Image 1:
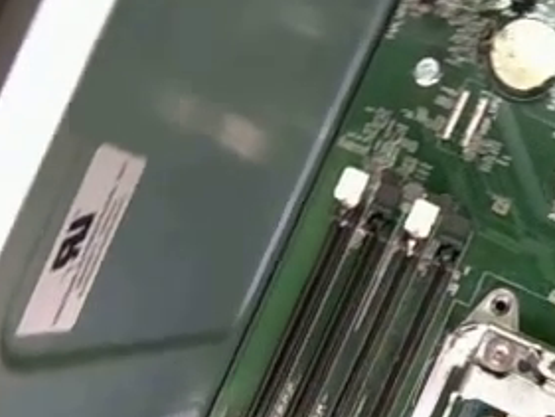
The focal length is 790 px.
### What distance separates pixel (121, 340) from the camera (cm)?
The camera is 15 cm from pixel (121, 340).

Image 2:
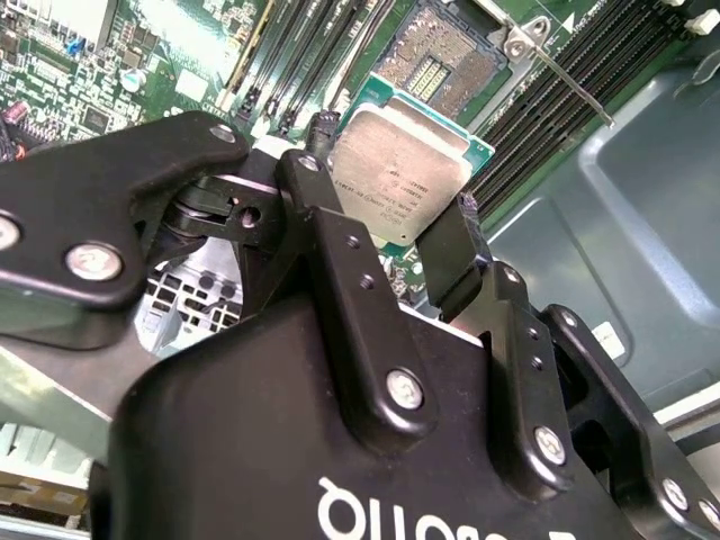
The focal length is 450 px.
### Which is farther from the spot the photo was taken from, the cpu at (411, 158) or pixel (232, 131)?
It would be the cpu at (411, 158).

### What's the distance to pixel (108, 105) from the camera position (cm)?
Estimated at 23 cm.

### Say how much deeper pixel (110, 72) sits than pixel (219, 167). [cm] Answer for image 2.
About 11 cm.

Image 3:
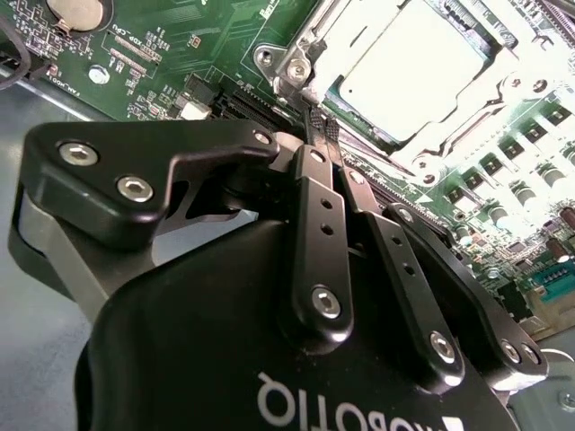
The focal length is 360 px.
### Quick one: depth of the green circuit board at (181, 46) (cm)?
Roughly 14 cm from the viewpoint.

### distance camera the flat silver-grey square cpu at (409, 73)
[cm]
That's 13 cm.

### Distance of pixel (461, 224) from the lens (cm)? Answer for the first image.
20 cm.

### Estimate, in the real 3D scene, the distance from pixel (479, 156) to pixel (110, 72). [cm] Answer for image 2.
roughly 18 cm

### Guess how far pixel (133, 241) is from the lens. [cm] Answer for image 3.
Around 7 cm.

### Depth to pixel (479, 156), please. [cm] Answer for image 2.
Its depth is about 15 cm.

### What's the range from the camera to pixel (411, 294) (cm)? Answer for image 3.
9 cm.

